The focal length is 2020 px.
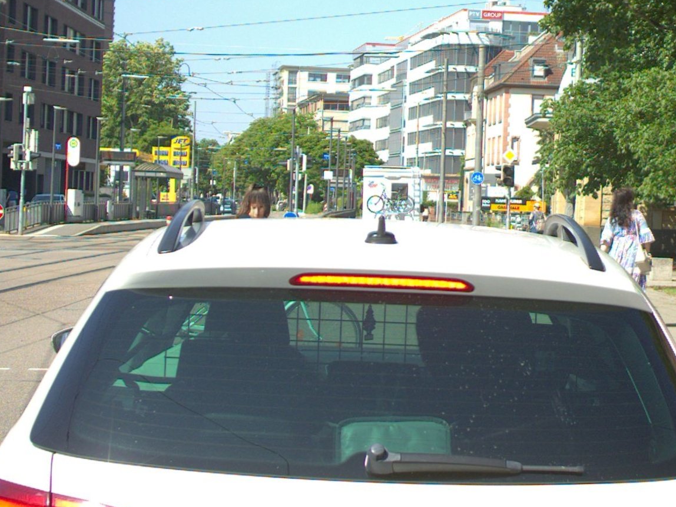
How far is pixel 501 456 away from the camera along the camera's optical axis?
368 centimetres

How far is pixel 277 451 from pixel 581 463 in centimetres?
57

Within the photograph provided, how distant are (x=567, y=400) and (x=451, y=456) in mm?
259

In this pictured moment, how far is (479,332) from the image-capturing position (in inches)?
153

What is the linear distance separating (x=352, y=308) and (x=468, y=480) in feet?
1.43

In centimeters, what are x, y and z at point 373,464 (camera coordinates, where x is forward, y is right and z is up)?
(377, 7, -39)

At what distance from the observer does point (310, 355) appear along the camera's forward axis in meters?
3.76

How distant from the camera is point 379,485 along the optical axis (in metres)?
3.58

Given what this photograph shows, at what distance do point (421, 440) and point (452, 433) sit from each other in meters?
0.07

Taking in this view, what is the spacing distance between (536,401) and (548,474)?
134mm

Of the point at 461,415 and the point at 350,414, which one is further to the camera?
the point at 350,414

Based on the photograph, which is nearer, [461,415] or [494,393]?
[461,415]

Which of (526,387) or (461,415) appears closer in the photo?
(461,415)

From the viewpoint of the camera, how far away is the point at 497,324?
12.9 feet

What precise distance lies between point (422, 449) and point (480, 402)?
0.19m

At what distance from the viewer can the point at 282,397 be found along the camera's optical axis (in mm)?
3791

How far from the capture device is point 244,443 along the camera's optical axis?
386 centimetres

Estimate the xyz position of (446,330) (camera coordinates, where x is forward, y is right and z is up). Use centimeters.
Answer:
(386, 21, -15)

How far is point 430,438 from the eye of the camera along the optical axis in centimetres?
364

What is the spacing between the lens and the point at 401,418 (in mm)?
3937

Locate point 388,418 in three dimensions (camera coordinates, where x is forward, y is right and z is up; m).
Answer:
(3.80, 0.10, -0.31)
